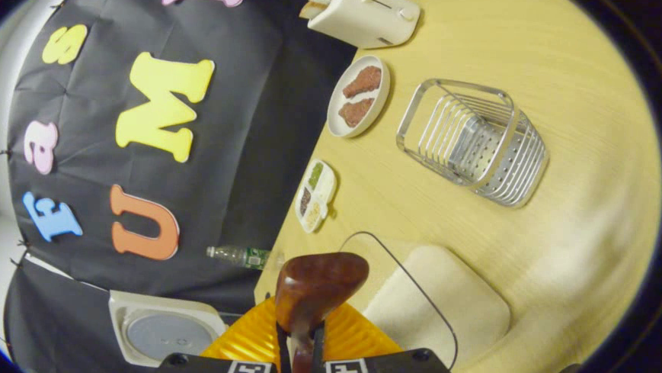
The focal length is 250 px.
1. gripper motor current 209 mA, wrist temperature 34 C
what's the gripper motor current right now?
The gripper motor current is 209 mA.
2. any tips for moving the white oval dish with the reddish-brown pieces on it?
Grip it by the rim and keep it level so the pieces don't slide off.
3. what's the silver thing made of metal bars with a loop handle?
a wire basket
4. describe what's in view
A gripper with orange fingers is over a light wooden table holding various kitchen items, next to a black cloth with colorful letters on it.
5. Which is farther from the spot the photo was taken from, the spot at (x=421, y=240) or the spot at pixel (x=316, y=291)?
the spot at (x=421, y=240)
6. does the plate at pixel (x=357, y=98) sit closer to the lens than the spot at pixel (x=253, y=336) does
Yes or no?
no
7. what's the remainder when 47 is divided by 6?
The remainder is 5.
